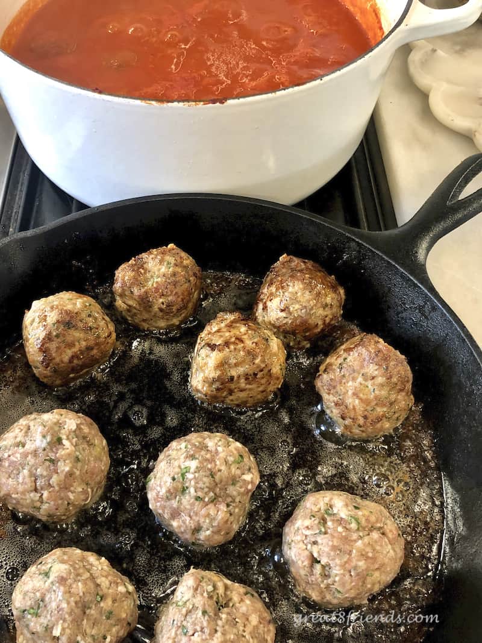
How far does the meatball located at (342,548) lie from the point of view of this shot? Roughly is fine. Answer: 37 centimetres
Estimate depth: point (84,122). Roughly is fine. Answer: 40 centimetres
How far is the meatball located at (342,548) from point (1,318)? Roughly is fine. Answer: 19 centimetres
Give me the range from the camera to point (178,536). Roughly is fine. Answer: 39 centimetres
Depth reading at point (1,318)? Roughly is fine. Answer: 43 centimetres
